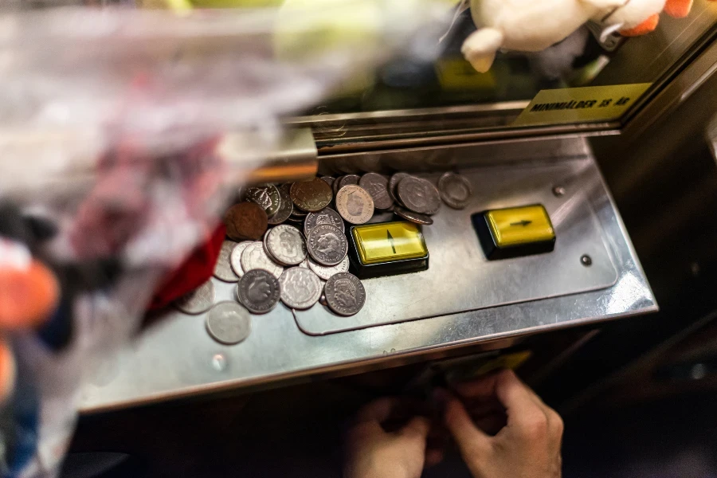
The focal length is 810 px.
Question: What width must the gripper clear to close on the copper coin located at (x=245, y=221)?
A) 2.5 centimetres
B) 0.8 centimetres
C) 1.4 centimetres
Answer: A) 2.5 centimetres

Question: Give an estimate of the overall length of the yellow label sign located at (x=581, y=103).
A) 9.0 centimetres
B) 3.1 centimetres
C) 5.3 centimetres
D) 15.3 centimetres
Answer: A) 9.0 centimetres

Question: Give me the longest visible dimension of the yellow plastic button housing located at (x=388, y=248).
A) 3.0 centimetres
B) 6.3 centimetres
C) 4.3 centimetres
Answer: C) 4.3 centimetres

